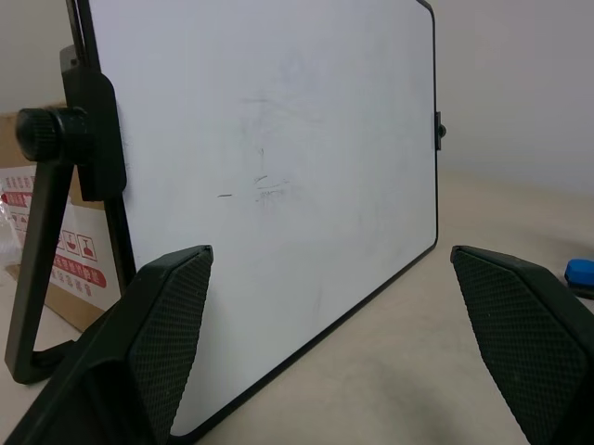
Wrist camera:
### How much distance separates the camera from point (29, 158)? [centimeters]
That's 8.8 centimeters.

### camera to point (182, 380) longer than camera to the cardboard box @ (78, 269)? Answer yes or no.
no

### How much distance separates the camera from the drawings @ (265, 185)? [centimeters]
It's roughly 15.1 centimeters from the lens.

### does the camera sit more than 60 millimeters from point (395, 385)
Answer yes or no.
yes

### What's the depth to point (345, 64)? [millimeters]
About 191 millimeters.

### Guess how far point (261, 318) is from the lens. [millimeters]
It's roughly 152 millimeters from the lens.

